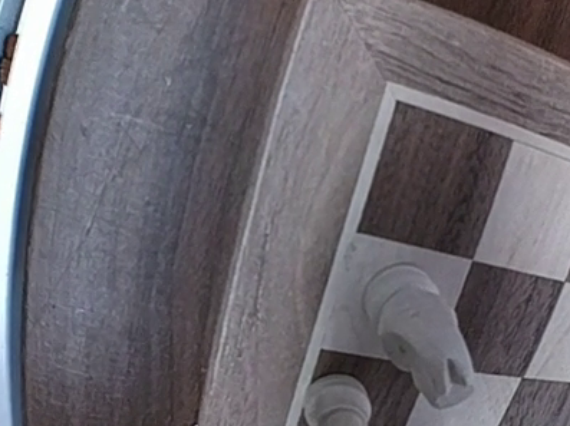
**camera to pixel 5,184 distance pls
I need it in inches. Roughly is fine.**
It's 5 inches away.

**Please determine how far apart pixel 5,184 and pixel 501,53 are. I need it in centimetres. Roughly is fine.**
About 14 centimetres.

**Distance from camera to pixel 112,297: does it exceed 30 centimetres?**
No.

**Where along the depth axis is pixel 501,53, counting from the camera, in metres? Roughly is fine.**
0.10 metres or so.

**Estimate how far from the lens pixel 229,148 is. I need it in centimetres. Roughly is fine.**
Maybe 13 centimetres.

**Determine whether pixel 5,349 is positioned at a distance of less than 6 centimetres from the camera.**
No.

